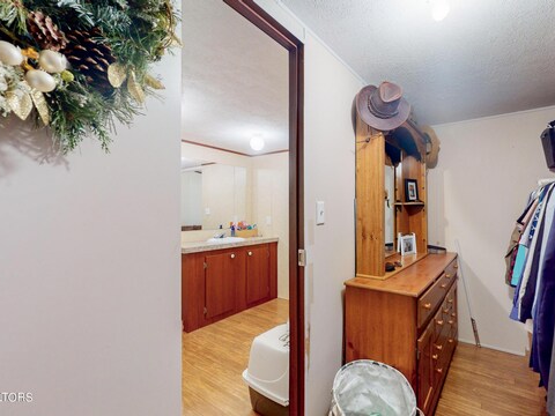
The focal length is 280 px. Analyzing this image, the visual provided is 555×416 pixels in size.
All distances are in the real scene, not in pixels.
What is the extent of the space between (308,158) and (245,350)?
2063 mm

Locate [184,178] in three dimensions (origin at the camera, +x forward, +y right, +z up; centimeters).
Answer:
(390, -120, 40)

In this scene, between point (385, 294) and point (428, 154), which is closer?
point (385, 294)

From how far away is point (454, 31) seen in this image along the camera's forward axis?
4.26ft

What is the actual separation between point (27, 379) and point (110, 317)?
16cm

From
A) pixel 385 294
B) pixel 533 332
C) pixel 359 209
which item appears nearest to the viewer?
pixel 533 332

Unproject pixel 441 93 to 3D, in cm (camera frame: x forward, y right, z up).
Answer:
(200, 129, 90)

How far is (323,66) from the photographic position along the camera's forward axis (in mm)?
1549

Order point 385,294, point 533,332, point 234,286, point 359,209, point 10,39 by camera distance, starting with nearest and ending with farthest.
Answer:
point 10,39 → point 533,332 → point 385,294 → point 359,209 → point 234,286

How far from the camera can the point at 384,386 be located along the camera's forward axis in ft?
4.92

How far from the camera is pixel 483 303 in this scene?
2.46m

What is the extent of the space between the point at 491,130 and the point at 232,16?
2.54 metres

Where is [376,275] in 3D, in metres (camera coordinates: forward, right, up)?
(1.72, 0.65, -0.44)

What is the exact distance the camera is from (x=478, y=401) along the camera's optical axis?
172 centimetres

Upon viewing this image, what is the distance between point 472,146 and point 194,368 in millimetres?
3282

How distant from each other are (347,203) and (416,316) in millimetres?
766

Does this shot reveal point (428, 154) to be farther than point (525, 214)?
Yes

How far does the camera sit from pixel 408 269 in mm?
1940

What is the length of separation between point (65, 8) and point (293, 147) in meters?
0.98

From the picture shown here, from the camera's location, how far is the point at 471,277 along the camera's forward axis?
2.53 metres

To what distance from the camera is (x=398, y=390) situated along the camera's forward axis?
1.46 meters

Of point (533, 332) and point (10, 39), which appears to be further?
point (533, 332)

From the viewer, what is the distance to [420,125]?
2.74 meters
